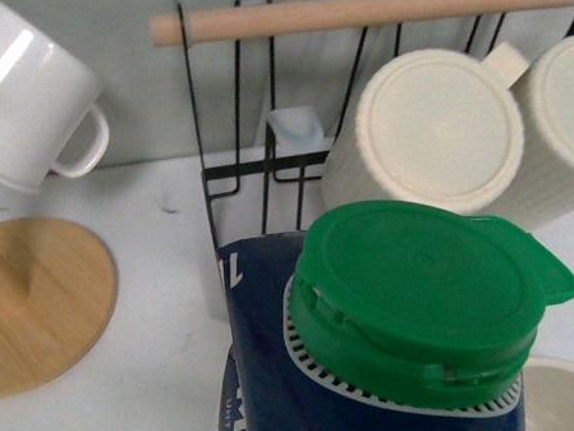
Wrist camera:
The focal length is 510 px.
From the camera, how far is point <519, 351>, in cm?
Roughly 7 centimeters.
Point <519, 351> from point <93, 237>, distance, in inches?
Just about 13 inches.
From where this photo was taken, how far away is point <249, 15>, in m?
0.23 meters, roughly.
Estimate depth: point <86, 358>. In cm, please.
31 centimeters, roughly.
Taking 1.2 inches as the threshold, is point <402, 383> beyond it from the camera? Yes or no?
Yes
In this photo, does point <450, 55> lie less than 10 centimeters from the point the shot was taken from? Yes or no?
No
